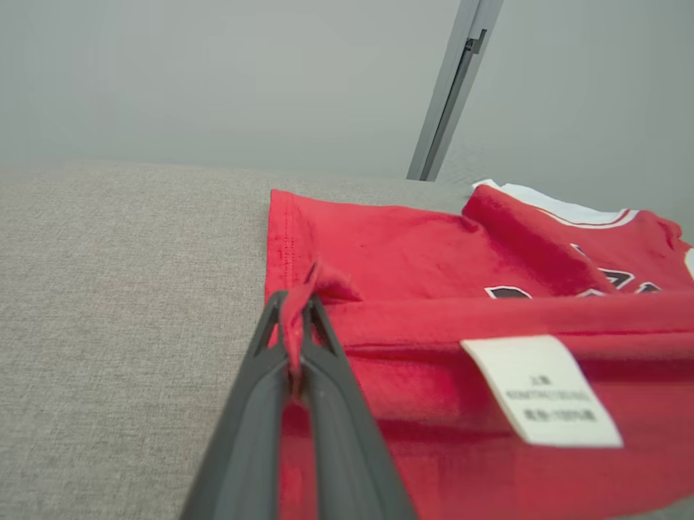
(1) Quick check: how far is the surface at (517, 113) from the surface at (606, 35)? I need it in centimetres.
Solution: 16.3 cm
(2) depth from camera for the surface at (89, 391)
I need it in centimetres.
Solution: 14.3 cm
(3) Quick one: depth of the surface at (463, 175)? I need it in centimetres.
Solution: 71.0 cm
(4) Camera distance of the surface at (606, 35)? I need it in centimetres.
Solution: 58.1 cm
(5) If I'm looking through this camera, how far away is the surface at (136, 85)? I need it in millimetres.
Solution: 487 mm
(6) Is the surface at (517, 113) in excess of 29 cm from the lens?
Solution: Yep
